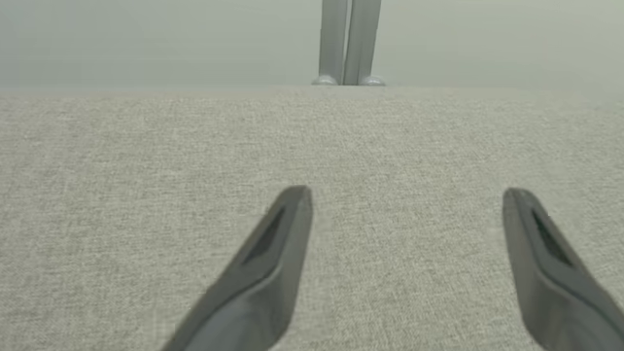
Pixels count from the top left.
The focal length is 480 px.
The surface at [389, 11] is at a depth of 62 cm.
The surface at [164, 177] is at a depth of 24 cm.
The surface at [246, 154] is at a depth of 26 cm.
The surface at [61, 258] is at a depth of 20 cm.
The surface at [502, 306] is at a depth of 18 cm.
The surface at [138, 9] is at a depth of 59 cm.
